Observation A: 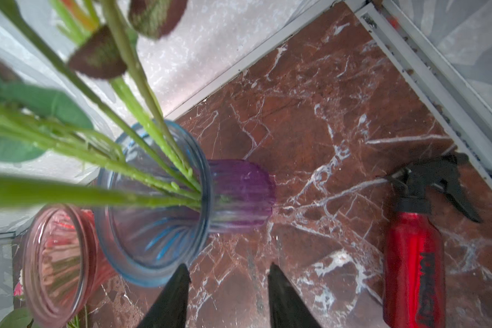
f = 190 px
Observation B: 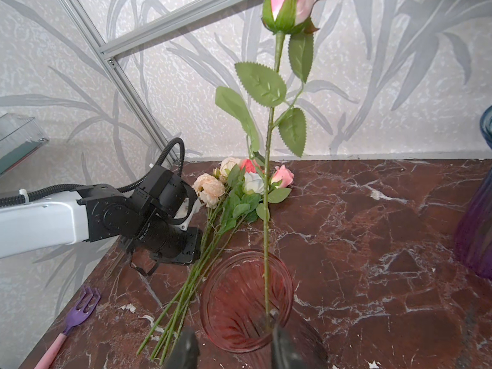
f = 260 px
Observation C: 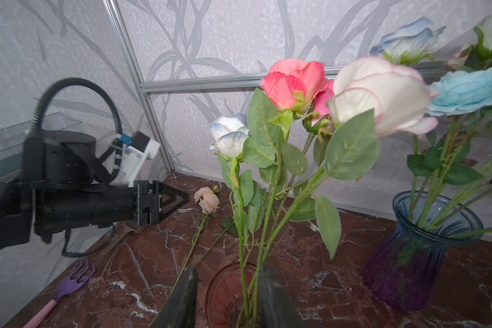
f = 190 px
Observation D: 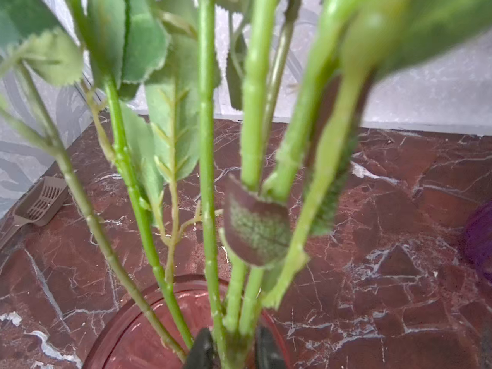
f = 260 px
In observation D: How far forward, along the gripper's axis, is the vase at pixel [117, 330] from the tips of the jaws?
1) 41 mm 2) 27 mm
2
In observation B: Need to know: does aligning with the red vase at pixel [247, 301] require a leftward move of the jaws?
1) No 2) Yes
1
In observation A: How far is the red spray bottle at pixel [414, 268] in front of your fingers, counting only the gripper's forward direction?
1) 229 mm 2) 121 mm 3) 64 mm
3
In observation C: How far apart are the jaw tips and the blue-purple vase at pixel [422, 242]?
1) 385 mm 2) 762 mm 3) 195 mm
1
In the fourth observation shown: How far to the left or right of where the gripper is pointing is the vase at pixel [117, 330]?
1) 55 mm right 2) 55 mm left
2
